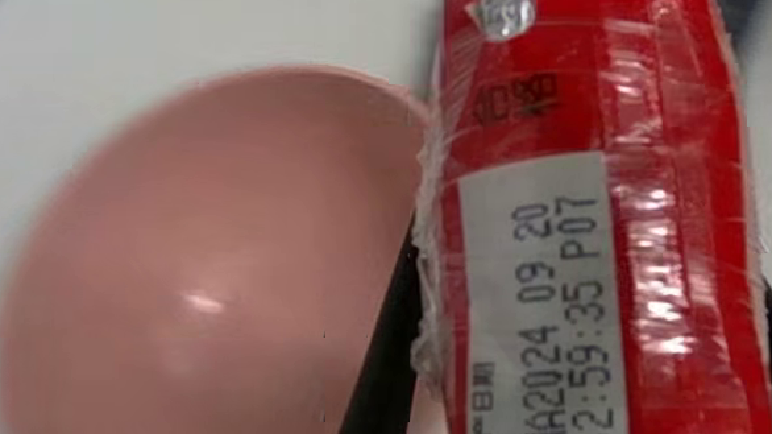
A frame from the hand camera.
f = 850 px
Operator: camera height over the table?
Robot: 10.6 inches
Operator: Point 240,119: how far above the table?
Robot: 2.3 inches
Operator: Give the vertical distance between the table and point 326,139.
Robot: 1.8 inches
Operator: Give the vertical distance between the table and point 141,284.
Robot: 1.3 inches
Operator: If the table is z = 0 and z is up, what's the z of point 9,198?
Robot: 0.0 inches
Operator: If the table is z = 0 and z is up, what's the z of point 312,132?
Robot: 1.9 inches
